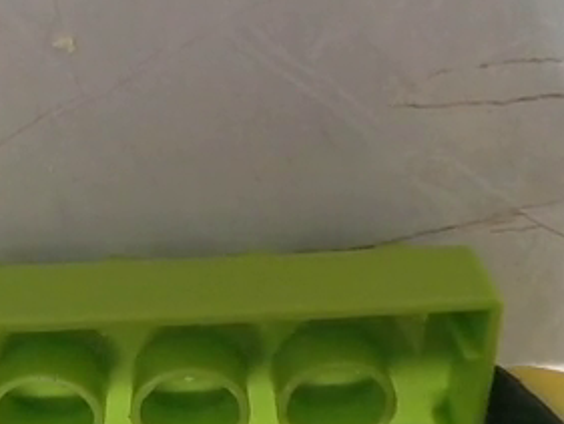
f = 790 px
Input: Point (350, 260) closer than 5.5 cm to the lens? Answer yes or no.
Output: No
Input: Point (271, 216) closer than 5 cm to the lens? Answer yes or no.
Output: No
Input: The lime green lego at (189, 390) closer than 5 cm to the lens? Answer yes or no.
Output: No
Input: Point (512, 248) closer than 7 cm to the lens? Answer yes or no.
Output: No
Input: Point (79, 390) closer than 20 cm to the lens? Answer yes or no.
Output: Yes
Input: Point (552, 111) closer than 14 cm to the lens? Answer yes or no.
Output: Yes
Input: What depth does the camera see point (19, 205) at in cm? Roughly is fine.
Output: 9 cm
